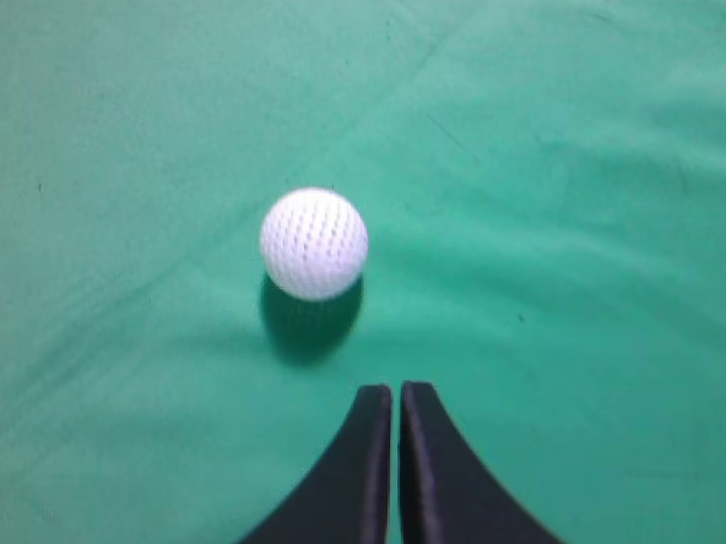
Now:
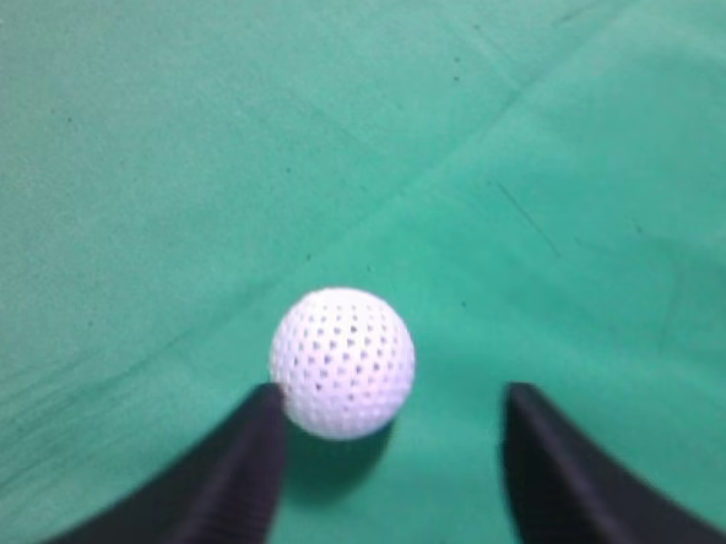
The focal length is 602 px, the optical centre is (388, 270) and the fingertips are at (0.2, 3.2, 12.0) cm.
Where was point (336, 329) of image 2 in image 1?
[300, 217]
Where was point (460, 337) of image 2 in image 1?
[406, 230]
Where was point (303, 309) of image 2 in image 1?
[281, 206]
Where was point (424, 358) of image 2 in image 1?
[380, 248]
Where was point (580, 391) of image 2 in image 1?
[501, 263]
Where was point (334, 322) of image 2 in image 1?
[299, 212]
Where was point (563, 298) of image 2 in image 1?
[483, 194]
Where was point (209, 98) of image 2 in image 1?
[204, 69]
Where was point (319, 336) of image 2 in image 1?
[289, 223]
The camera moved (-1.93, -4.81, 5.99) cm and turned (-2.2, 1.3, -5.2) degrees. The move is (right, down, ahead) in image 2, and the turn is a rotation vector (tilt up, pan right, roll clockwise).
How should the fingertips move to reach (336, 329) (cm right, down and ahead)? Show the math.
Match in image 1: (300, 217)
Lens distortion: small
With the camera's turn undone = (300, 217) rotated by (2.2, -1.3, 5.2) degrees = (292, 185)
Parallax in y = 185 − 329 = -144 px
Pixels from centre = 185 − 270 = -85 px
Depth = (focal length × move down − pixels from centre × move ahead) ÷ parallax = (602 × (-4.81) − (-85) × 5.99) ÷ (-144) = (-2895.62 − (-509.15)) ÷ (-144) = -2386.47 ÷ (-144) = 16.6 cm
Right of the camera = (x − centre x) × depth ÷ focal length = (336 − 388) × 16.6 ÷ 602 = -1.4 cm
Down from the camera = (y − centre y) × depth ÷ focal length = (329 − 270) × 16.6 ÷ 602 = 1.6 cm
From the fingertips = (right, down, depth) − fingertips = (-1.4, 1.6, 16.6) − (0.2, 3.2, 12.0) = (-1.6, -1.6, 4.6) cm
Between the fingers? no
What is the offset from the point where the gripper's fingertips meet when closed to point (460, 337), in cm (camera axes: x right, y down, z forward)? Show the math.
Match in image 1: (406, 230)
Lens distortion: small
With the camera's turn undone = (406, 230) rotated by (2.2, -1.3, 5.2) degrees = (397, 208)
Parallax in y = 208 − 337 = -129 px
Pixels from centre = 208 − 270 = -62 px
Depth = (focal length × move down − pixels from centre × move ahead) ÷ parallax = (602 × (-4.81) − (-62) × 5.99) ÷ (-129) = (-2895.62 − (-371.38)) ÷ (-129) = -2524.24 ÷ (-129) = 19.6 cm
Right of the camera = (x − centre x) × depth ÷ focal length = (460 − 388) × 19.6 ÷ 602 = 2.3 cm
Down from the camera = (y − centre y) × depth ÷ focal length = (337 − 270) × 19.6 ÷ 602 = 2.2 cm
From the fingertips = (right, down, depth) − fingertips = (2.3, 2.2, 19.6) − (0.2, 3.2, 12.0) = (2.1, -1.0, 7.6) cm
Between the fingers? no
